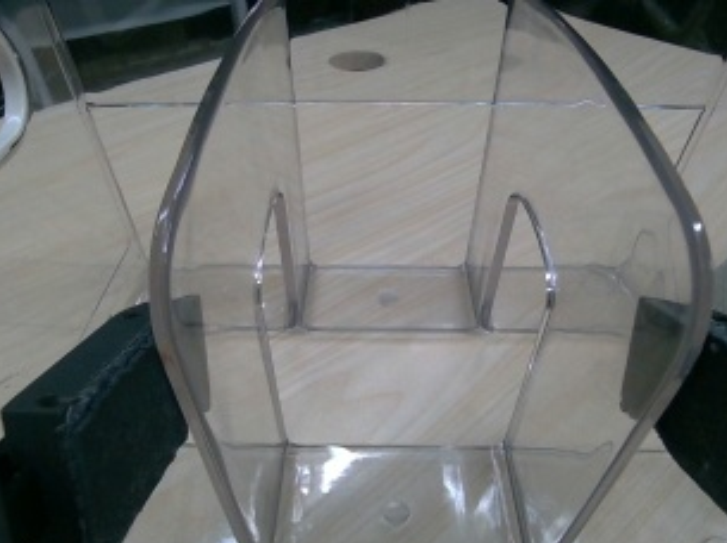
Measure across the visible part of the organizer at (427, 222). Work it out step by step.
Real size ≈ 7.4 cm
Opposite edges: (151, 284), (709, 284)
Size in the image = 709 − 151 = 558 px
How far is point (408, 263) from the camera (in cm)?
25.9
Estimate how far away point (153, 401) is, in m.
0.07
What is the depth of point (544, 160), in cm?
13.2
